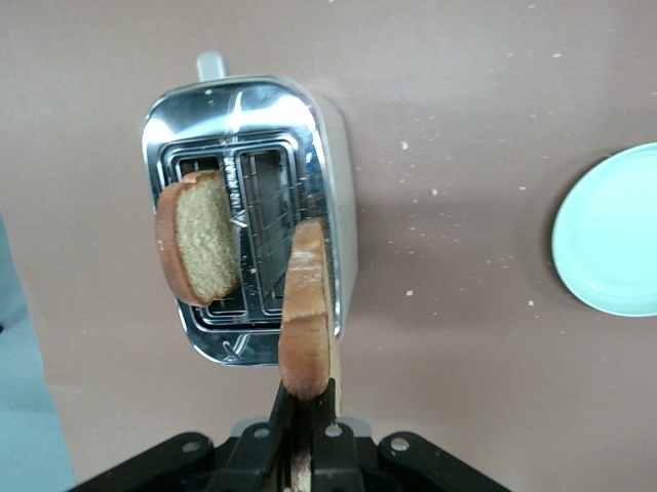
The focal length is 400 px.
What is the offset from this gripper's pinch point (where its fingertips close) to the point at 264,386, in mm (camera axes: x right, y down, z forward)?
(-89, 140, 422)

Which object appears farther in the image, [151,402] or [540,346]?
[151,402]

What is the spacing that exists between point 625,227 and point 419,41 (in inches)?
12.32

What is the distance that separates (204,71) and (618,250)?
1.581 ft

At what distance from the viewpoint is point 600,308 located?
46.7 centimetres

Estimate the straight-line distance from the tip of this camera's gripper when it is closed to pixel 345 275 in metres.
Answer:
0.211

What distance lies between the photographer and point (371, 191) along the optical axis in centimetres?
48.3

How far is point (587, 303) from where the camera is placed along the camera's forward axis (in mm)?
468

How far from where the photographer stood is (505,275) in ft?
1.608

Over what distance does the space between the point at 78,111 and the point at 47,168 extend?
95mm

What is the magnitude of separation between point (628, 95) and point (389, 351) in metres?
0.402

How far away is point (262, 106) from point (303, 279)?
0.560 feet

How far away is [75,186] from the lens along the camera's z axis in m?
0.533

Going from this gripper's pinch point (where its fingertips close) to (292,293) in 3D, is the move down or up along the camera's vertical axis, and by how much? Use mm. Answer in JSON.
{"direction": "up", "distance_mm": 44}

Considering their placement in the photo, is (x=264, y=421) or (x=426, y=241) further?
(x=426, y=241)

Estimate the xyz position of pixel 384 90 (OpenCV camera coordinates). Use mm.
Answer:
(60, -181, 449)

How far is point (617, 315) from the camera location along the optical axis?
1.514ft

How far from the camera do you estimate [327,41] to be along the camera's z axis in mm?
442

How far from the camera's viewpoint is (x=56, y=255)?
570 millimetres

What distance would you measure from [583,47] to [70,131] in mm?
613

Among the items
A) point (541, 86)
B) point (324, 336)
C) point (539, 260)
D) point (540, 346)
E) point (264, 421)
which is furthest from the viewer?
point (540, 346)

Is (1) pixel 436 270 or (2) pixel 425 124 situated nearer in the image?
(2) pixel 425 124

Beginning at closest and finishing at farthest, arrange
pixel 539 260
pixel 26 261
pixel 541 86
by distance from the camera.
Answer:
pixel 541 86 → pixel 539 260 → pixel 26 261

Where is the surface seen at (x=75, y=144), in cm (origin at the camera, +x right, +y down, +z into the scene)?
(-33.5, -13.9, 51.6)

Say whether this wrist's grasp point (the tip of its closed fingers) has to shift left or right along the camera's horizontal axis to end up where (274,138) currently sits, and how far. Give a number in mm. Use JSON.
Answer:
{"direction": "left", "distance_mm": 33}

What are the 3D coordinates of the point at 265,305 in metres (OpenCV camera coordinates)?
(-0.058, 0.049, 0.348)

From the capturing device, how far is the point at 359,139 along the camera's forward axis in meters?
0.468
